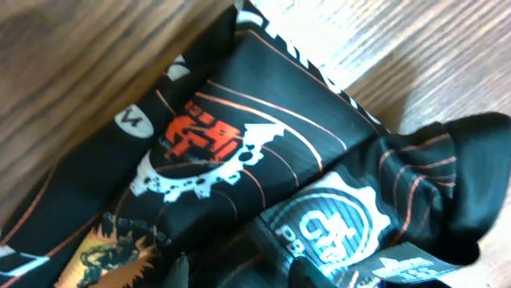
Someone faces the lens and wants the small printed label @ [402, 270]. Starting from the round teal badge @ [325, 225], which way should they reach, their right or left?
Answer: left
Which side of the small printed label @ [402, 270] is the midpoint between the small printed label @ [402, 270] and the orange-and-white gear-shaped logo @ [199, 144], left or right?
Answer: left
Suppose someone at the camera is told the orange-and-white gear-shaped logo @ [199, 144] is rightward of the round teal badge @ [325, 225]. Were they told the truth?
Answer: no
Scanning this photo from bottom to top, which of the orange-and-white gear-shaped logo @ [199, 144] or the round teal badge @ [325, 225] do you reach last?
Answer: the orange-and-white gear-shaped logo
